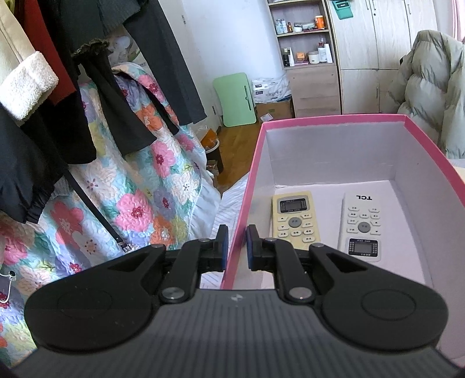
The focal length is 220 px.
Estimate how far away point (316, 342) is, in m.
0.040
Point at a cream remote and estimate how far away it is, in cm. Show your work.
Position in the image: (294, 217)
Opposite edges: (272, 224), (316, 219)
Span in pixels = √((316 − 272)² + (224 − 219)²) = 44 px
Actual span ≈ 5.3 cm
Distance from the camera = focal length × actual span ÷ span in pixels = 220 × 5.3 ÷ 44 = 26.5 cm
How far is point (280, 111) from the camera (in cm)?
205.2
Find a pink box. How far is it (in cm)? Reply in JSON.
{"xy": [383, 154], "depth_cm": 25.1}
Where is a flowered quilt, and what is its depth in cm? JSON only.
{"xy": [68, 234], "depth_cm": 49.2}
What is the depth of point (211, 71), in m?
2.145
